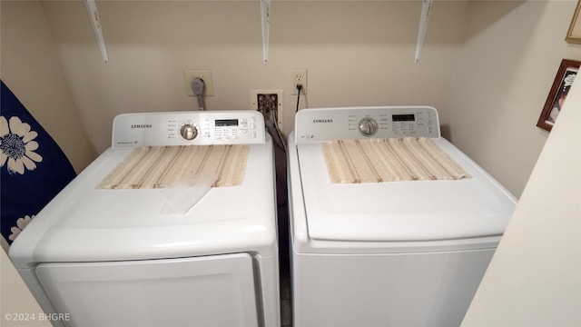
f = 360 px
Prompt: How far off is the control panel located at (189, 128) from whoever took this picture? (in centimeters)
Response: 143.7

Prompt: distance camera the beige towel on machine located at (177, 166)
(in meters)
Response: 1.295

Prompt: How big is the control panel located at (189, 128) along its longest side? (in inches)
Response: 23.7

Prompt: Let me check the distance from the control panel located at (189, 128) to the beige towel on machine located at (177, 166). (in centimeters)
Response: 20.7

